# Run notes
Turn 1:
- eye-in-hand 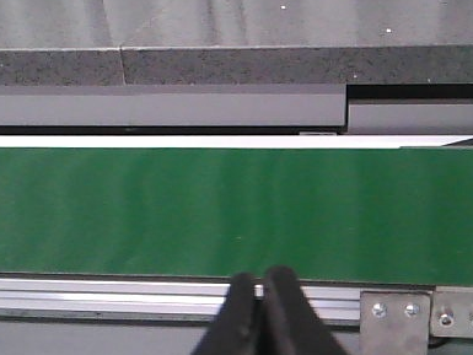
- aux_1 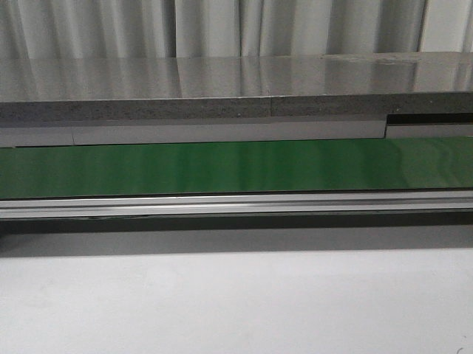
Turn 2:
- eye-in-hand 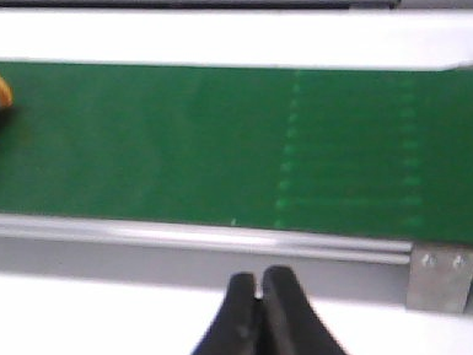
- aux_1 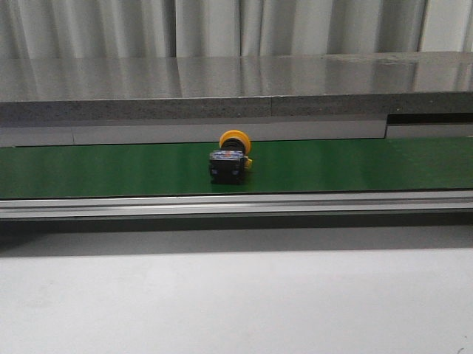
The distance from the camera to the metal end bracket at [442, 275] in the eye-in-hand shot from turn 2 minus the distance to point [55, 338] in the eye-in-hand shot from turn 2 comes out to -2.4 inches.
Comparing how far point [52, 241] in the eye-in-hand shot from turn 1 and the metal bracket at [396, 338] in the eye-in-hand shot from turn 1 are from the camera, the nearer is the metal bracket at [396, 338] in the eye-in-hand shot from turn 1.
